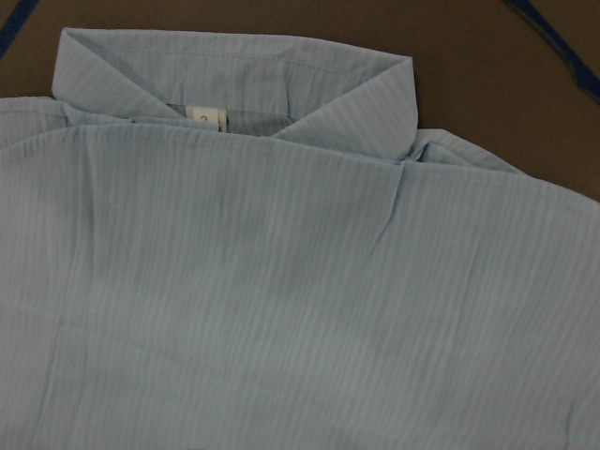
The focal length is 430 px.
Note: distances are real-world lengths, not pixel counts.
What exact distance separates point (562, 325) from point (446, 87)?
5.87 inches

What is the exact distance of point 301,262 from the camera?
261mm

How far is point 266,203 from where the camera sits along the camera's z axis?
0.26 metres

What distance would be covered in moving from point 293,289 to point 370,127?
0.10 metres

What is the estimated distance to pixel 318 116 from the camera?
0.24m

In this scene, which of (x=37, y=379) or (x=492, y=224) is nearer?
(x=492, y=224)

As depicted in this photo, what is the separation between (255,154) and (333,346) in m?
0.13

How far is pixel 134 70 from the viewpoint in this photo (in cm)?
25.5

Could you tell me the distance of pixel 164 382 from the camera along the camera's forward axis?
11.55 inches

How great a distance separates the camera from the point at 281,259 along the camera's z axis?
0.858 ft

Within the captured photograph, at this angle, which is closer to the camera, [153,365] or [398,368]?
[398,368]

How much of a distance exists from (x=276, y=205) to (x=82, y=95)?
136 mm

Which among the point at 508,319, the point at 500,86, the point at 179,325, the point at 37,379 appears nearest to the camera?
the point at 500,86

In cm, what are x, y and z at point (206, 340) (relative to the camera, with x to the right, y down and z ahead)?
(-6.1, 7.6, 27.9)

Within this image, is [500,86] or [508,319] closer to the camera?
[500,86]

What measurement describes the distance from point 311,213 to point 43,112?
17.9 cm

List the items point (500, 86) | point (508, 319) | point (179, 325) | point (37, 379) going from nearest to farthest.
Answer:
point (500, 86)
point (508, 319)
point (179, 325)
point (37, 379)

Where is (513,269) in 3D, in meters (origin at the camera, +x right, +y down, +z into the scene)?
(0.119, 0.026, 0.243)

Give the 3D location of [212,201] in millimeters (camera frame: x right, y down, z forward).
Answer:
(-54, -14, 263)

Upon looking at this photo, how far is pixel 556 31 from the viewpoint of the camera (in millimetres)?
217

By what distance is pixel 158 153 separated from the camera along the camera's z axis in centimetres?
26.3

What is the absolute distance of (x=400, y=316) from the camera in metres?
0.26

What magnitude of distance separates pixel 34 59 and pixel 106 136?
0.208 feet
